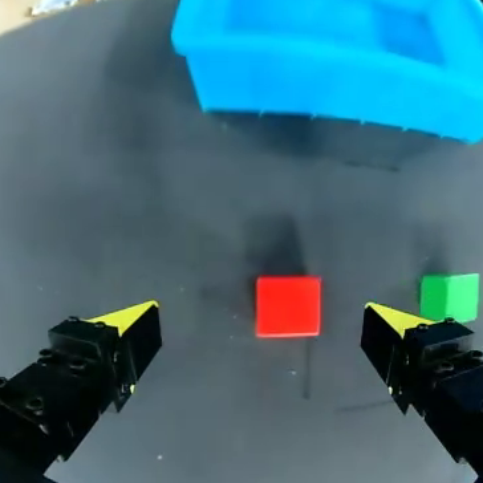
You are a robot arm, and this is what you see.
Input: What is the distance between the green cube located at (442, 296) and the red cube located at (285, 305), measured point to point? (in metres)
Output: Roughly 0.095 m in a straight line.
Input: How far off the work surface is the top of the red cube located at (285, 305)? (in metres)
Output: It reaches 0.028 m.
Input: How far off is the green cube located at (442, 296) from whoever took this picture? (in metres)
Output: That's 0.133 m.
